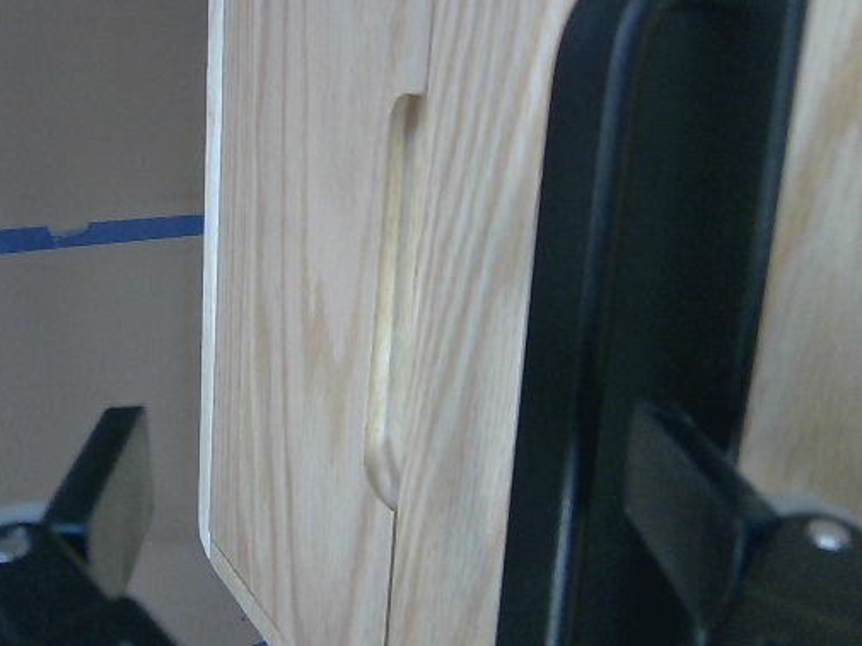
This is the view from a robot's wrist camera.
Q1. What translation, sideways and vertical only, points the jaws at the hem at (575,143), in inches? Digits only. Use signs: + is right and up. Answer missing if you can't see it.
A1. missing

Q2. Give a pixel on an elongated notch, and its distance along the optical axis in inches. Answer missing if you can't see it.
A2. (391,305), 9.4 inches

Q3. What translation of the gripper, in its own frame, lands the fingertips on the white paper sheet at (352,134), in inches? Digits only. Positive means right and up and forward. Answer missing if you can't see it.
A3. missing

